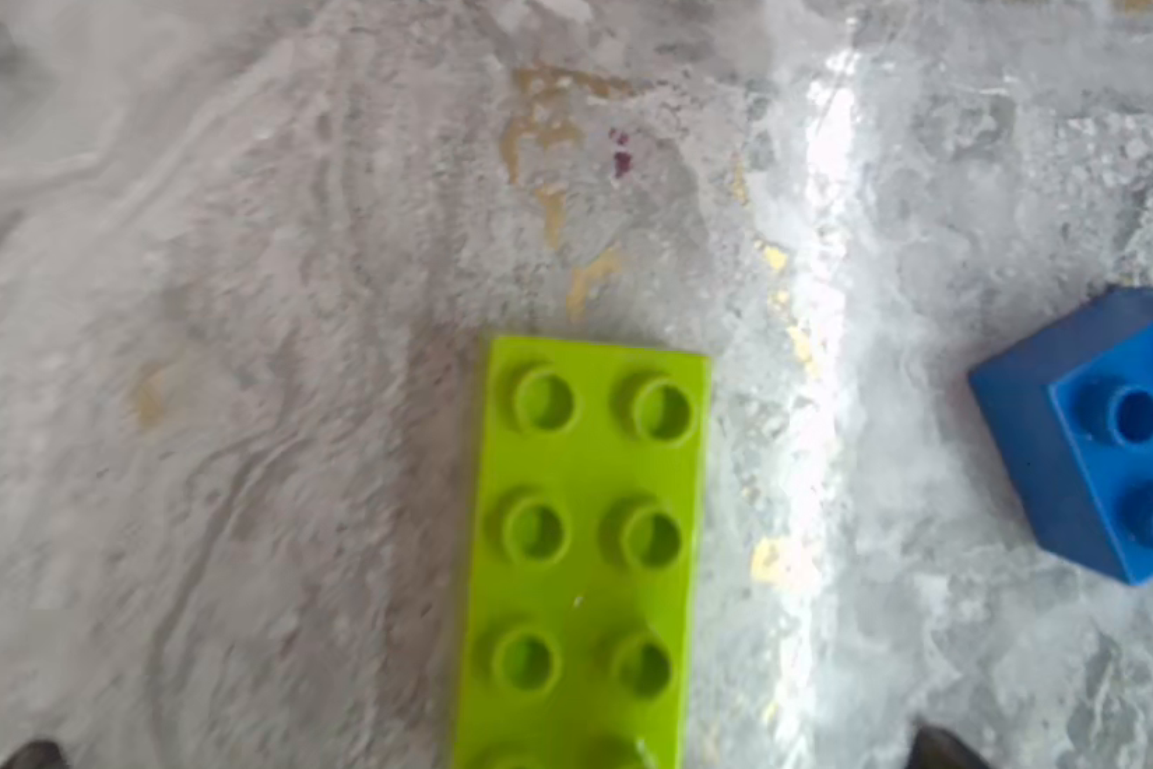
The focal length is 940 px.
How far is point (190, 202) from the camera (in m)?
0.146
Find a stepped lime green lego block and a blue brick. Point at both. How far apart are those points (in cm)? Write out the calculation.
Stepped lime green lego block: pixel (568, 719), depth ~ 12.9 cm
Blue brick: pixel (1128, 415), depth ~ 13.9 cm
Gap in the image plane ~ 9.2 cm
Depth gap = 13.9 - 12.9 = 1.0 cm
Straight-line distance = sqrt(gap in the image plane**2 + depth gap**2) = sqrt(9.2**2 + 1.0**2) = 9.3 cm
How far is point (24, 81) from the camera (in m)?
0.144
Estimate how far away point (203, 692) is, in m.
0.143
